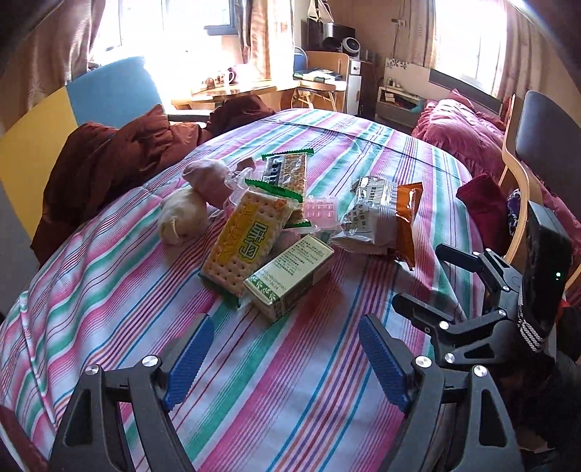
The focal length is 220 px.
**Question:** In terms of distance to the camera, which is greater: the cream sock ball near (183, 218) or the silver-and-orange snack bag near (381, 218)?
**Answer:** The more distant is the cream sock ball.

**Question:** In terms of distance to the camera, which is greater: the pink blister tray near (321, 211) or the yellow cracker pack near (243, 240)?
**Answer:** The more distant is the pink blister tray.

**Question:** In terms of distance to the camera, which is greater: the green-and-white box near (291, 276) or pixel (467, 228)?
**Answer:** The more distant is pixel (467, 228).

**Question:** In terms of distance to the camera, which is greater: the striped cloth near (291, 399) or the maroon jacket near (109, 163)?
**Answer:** The more distant is the maroon jacket.

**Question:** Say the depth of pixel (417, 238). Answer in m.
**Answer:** About 0.223 m.

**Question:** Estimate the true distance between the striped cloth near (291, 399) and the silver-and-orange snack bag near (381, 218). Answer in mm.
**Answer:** It comes to 160 mm.

